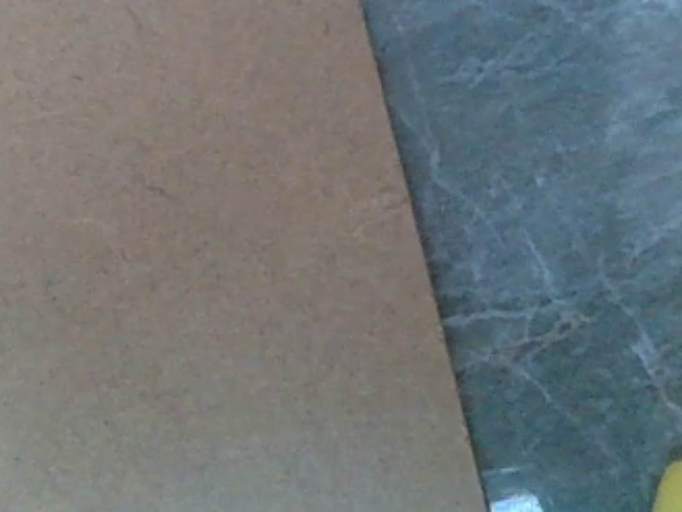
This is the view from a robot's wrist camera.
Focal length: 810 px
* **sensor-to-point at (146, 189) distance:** 3.8 inches
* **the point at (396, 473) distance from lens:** 4.1 inches
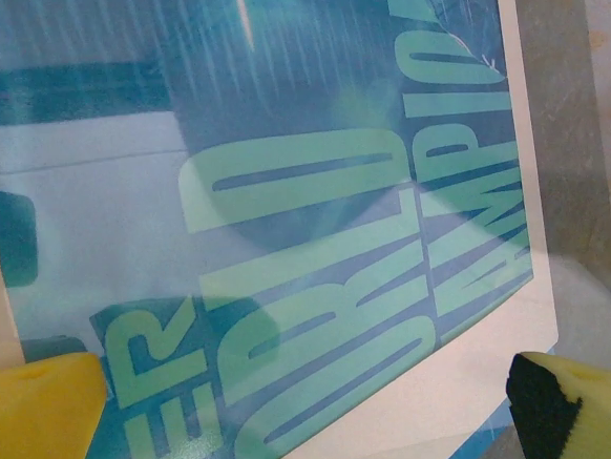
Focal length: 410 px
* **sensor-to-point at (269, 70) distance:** 5.2 inches
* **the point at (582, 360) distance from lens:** 12.3 inches
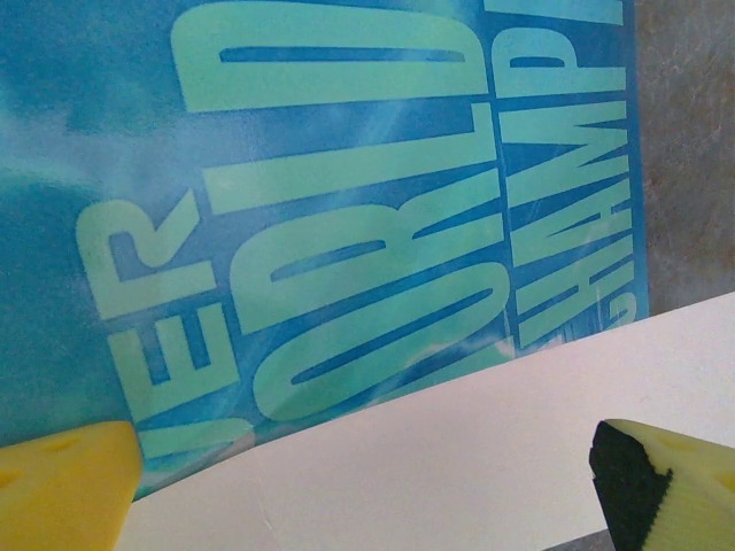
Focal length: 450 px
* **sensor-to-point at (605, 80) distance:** 8.3 inches
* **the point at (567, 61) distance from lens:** 7.4 inches
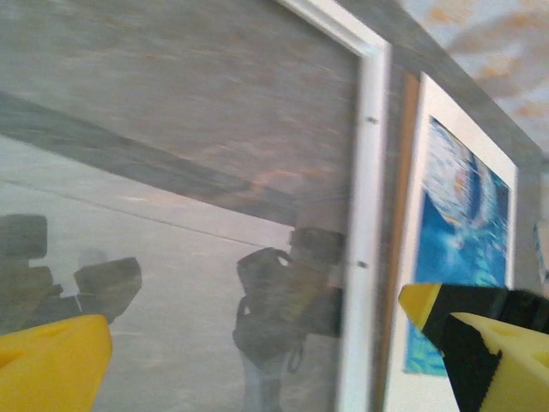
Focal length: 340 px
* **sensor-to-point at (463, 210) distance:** 18.0 inches
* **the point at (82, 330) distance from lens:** 3.3 inches
